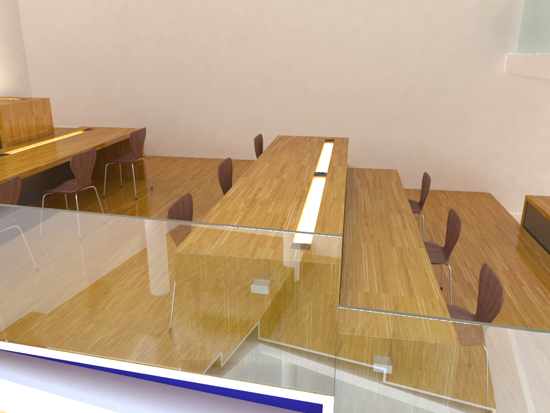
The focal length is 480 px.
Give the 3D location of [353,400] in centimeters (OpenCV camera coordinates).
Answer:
(35, 87, 213)

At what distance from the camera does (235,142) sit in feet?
22.1

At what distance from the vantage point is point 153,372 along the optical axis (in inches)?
92.6

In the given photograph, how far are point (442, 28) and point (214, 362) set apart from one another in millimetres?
5218

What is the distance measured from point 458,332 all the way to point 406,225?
5.12ft

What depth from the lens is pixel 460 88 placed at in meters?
6.06

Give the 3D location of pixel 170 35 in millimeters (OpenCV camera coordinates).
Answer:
(-1407, -2304, 6416)

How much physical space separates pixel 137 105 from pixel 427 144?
4.06 metres

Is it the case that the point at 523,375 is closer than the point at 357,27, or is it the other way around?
the point at 523,375

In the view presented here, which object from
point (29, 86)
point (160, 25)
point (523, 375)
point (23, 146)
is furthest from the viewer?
point (160, 25)

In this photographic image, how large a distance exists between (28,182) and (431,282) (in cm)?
398

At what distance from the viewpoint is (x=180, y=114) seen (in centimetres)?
673

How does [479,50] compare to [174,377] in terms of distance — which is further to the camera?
[479,50]

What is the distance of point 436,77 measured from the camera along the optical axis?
6.06 metres

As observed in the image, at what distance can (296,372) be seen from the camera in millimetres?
2159

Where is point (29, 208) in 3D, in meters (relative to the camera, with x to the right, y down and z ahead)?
(-1.15, 0.01, 2.23)

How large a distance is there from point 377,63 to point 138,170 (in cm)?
329

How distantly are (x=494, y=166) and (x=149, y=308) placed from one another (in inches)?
214

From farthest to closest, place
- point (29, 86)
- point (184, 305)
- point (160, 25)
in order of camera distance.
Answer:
point (160, 25)
point (29, 86)
point (184, 305)

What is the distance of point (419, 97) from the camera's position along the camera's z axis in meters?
6.16

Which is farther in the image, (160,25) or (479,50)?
(160,25)

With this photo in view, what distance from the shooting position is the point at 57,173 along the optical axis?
5.19m

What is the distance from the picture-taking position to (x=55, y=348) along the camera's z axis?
2461 mm
